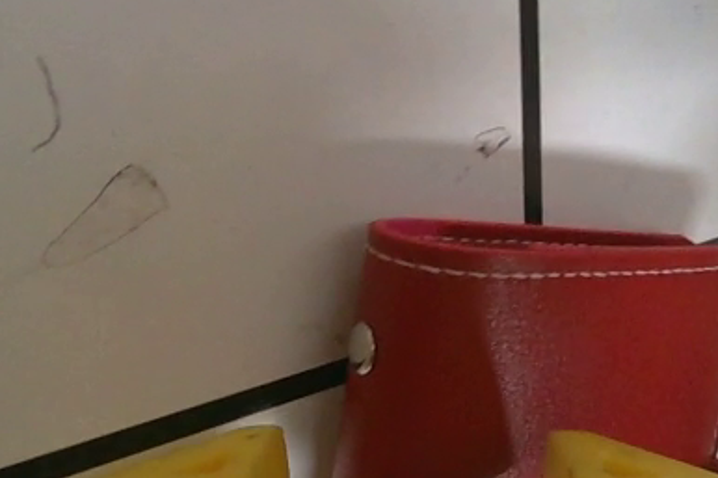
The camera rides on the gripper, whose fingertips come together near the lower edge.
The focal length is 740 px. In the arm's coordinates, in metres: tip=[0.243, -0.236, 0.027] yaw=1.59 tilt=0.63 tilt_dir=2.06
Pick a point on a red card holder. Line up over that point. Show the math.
Red card holder: at (503, 335)
Spot straight below the gripper: (405, 454)
Offset right in the image ≈ 0.011 m
Offset up in the image ≈ 0.015 m
Image right, in the arm's axes = (cos(yaw), sin(yaw)) = (cos(1.59), sin(1.59)) = (-0.019, 1.000)
Image up, in the arm's axes = (-sin(yaw), cos(yaw)) = (-1.000, -0.019)
Move = offset right × image right + offset up × image up = 0.011 × (-0.019, 1.000) + 0.015 × (-1.000, -0.019) = (-0.015, 0.011) m
New position = tip + move = (0.243, -0.236) + (-0.015, 0.011) = (0.228, -0.225) m
Distance to move = √((-0.015)² + 0.011²) = 0.019 m
Already lined up (within 0.02 m)? 0.019 < 0.02, so yes
